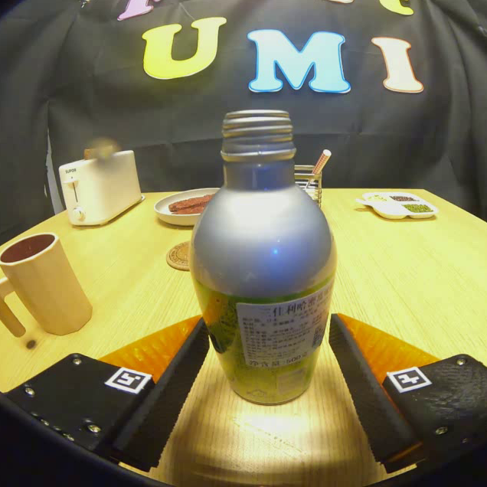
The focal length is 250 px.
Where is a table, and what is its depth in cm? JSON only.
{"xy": [462, 280], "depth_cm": 22.4}
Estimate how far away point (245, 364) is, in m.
0.105
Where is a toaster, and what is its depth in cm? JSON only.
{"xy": [100, 185], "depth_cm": 46.5}
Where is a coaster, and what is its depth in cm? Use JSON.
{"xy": [180, 255], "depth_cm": 33.6}
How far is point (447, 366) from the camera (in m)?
0.063
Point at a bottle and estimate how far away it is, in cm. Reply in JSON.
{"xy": [264, 264], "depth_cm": 8.4}
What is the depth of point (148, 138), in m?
0.766
